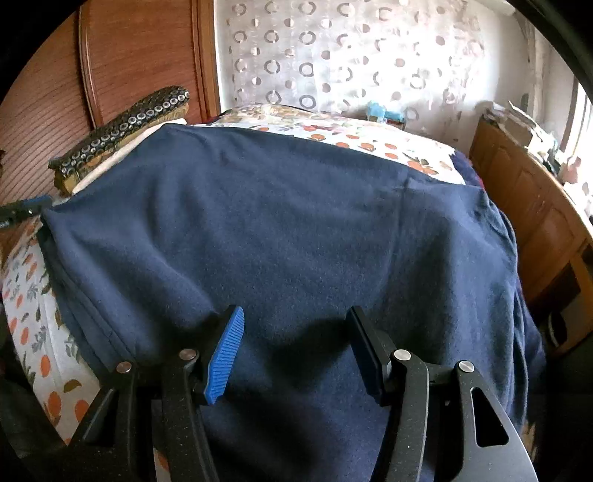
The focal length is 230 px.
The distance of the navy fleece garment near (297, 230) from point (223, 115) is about 131.0 cm.
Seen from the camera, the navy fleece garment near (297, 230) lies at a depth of 18.3 cm.
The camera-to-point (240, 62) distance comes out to 150.2 cm.
